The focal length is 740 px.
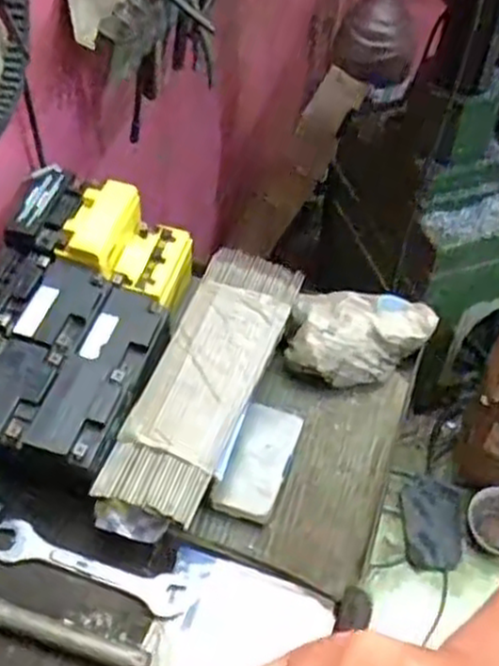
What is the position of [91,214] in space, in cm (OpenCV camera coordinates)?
(-18.0, -13.6, 85.4)

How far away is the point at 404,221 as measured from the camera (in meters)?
1.428

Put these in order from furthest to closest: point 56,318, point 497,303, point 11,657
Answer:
point 497,303
point 56,318
point 11,657

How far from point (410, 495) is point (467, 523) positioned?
126mm

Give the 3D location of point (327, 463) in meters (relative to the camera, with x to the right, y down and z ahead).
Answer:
(0.086, 0.144, 0.808)

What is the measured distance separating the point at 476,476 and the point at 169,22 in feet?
3.824

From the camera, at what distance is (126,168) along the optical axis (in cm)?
156.7

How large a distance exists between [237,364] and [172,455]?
13.0 cm

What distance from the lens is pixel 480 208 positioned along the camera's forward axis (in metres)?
1.324

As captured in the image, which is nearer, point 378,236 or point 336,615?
point 336,615

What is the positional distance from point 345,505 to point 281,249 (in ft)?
3.601

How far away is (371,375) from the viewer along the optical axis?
0.848 metres

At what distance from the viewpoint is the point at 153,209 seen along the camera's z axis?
5.541ft

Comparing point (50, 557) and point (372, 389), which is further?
point (372, 389)

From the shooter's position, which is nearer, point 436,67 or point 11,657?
point 11,657

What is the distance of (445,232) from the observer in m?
1.304

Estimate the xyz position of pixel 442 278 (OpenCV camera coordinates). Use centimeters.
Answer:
(35.6, -10.0, 135.6)

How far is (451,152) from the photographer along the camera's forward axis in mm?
1313

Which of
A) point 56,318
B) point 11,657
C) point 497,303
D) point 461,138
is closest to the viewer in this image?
point 11,657

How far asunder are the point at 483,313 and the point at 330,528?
83.4 centimetres

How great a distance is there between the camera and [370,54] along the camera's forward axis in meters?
2.147

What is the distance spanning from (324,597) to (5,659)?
0.300 metres

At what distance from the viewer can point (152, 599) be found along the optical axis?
712 millimetres
